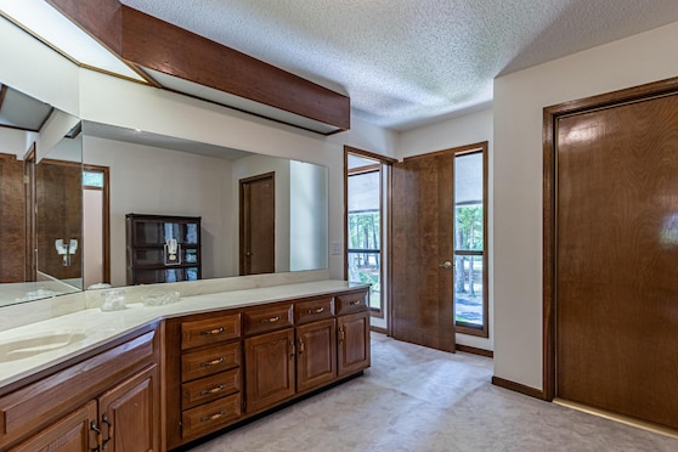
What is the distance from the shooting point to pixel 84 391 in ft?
4.57

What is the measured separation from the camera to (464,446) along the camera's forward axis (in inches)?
78.2

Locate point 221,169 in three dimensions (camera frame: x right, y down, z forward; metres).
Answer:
(-0.88, -0.43, 2.76)

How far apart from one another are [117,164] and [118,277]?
704 millimetres

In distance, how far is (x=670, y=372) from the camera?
206 cm

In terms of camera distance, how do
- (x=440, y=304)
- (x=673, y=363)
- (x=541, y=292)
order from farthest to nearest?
(x=440, y=304)
(x=541, y=292)
(x=673, y=363)

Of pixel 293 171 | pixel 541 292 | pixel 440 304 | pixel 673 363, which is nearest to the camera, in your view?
pixel 673 363

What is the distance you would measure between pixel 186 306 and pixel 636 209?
9.49 ft

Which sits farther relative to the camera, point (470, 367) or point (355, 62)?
point (470, 367)

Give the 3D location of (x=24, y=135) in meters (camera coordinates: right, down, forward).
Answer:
(-1.47, -0.42, 1.77)

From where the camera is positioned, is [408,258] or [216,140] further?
[408,258]

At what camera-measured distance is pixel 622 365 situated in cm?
225

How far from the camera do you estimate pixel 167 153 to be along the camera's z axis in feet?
8.22

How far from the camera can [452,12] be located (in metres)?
2.02

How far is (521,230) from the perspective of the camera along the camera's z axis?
106 inches

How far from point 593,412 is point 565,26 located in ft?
8.35

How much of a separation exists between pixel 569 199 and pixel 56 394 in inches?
120

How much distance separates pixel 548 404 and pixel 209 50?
3378 mm

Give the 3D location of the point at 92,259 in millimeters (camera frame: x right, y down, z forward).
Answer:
(-1448, 200, 2178)

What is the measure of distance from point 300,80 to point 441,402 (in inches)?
107

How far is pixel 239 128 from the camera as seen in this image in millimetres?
2822

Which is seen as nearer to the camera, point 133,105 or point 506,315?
point 133,105

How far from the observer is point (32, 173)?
1821 mm
